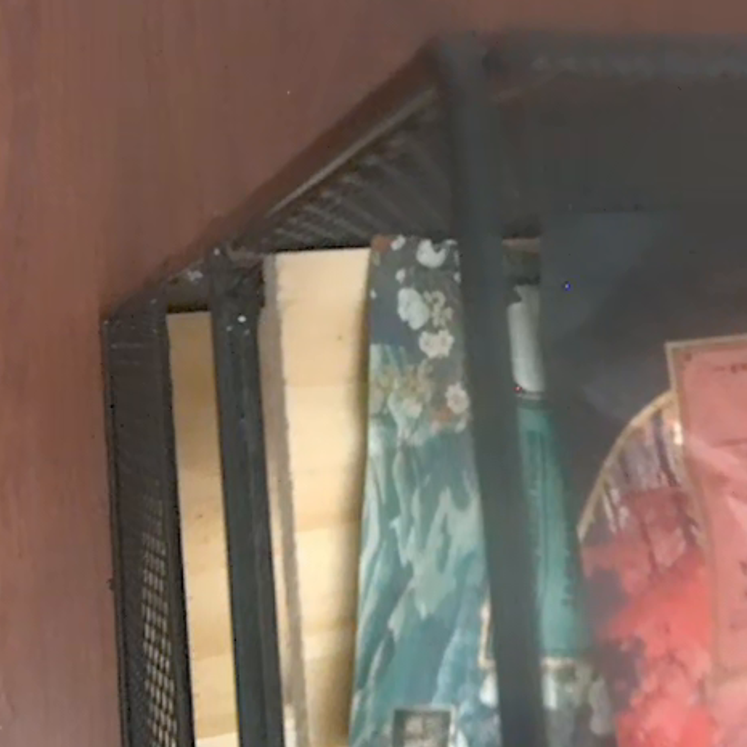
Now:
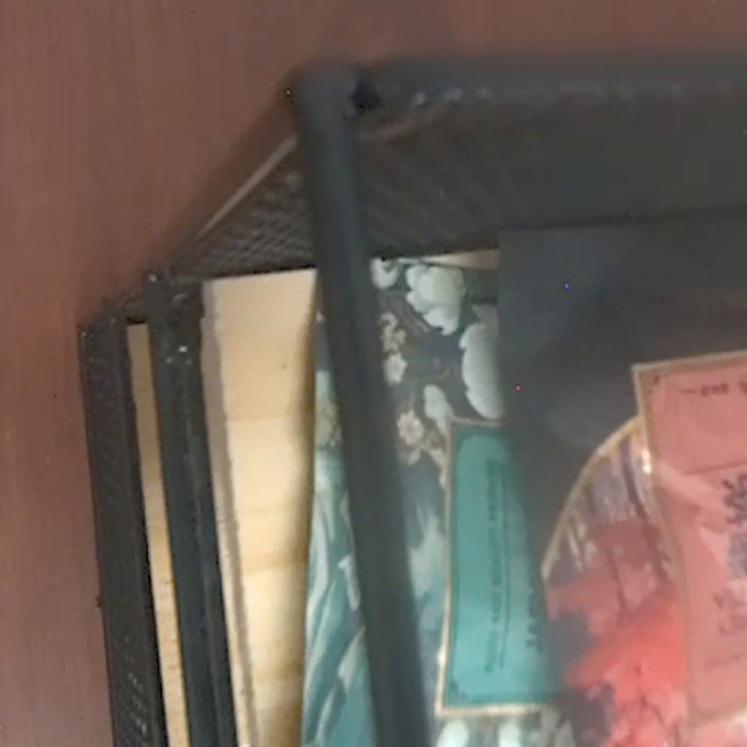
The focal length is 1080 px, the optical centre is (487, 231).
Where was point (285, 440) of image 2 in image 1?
[339, 408]
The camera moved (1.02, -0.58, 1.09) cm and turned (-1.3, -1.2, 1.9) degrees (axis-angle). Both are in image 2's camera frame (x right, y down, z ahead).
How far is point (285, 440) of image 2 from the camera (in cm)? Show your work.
Same point in image 1: (339, 408)
Lens distortion: small, but non-square pixels can throw off triangulation
Depth by eye ≈ 15.1 cm
